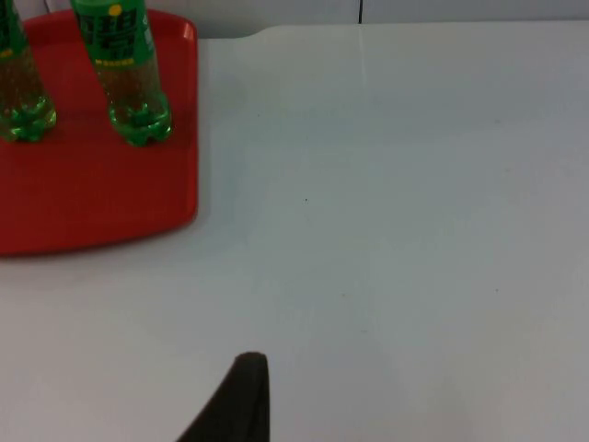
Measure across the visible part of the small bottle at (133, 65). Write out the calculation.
True size ≈ 5.5 cm
Edges: (98, 74), (157, 60)
Size in the image = √((157 - 98)² + (74 - 60)²) = 61 px
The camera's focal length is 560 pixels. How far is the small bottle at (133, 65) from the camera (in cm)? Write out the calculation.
Distance from the camera = focal length × true size / size in the image = 560 × 5.5 / 61 = 50.5 cm
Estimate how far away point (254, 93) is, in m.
0.64
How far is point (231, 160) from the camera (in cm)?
56.5
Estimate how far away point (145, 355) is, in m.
0.43
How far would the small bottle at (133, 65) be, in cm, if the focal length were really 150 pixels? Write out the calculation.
Distance from the camera = focal length × true size / size in the image = 150 × 5.5 / 61 = 13.5 cm
